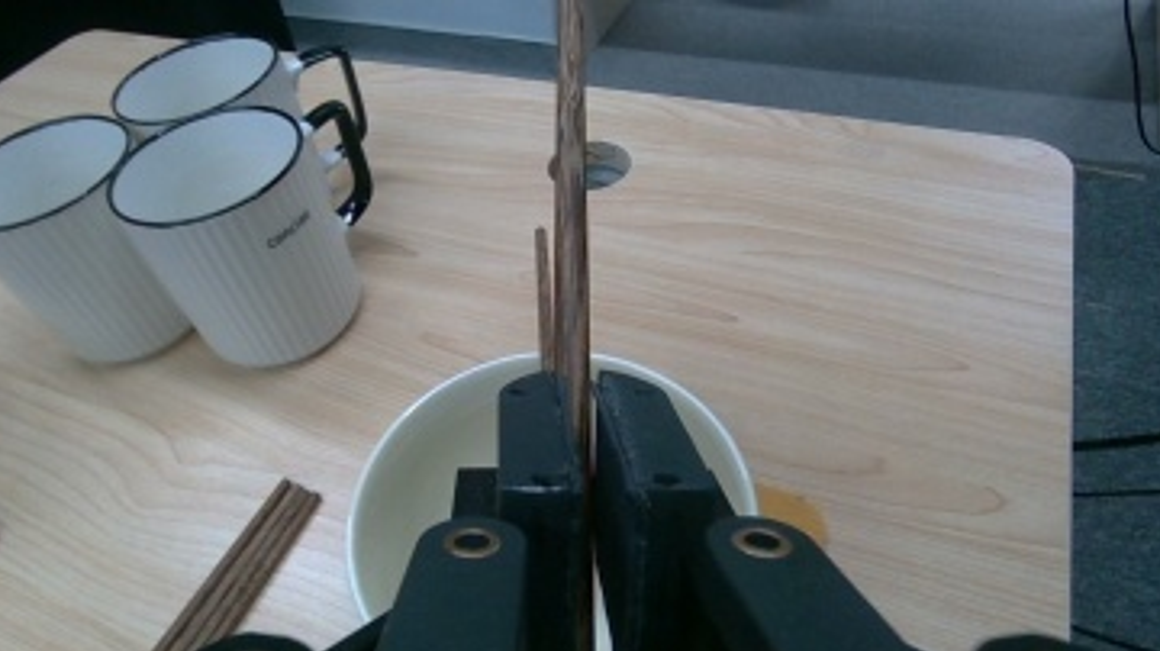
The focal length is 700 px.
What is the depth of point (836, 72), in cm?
147.0
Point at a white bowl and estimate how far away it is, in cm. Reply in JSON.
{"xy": [439, 436], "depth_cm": 24.3}
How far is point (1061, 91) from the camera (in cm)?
133.4
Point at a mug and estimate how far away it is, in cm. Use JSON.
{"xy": [236, 227], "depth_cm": 28.2}
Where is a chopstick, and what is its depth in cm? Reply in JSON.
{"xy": [217, 607], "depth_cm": 27.3}
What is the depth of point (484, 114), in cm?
47.3
